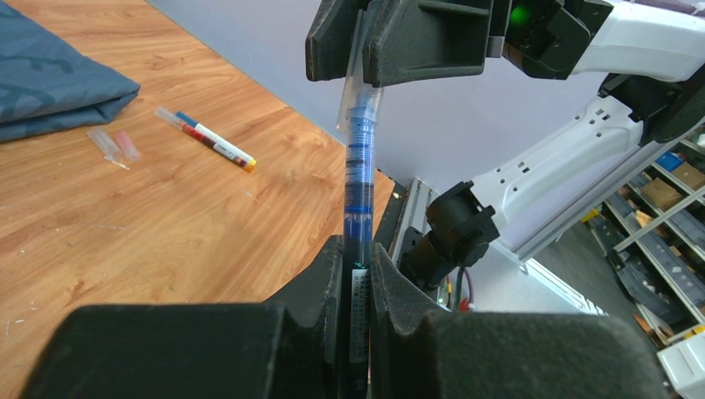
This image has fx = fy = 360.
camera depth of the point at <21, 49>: 36.5 cm
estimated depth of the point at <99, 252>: 30.1 cm
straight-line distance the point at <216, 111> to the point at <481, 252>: 43.4 cm
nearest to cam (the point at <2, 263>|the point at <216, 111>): the point at <2, 263>
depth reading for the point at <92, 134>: 37.7 cm
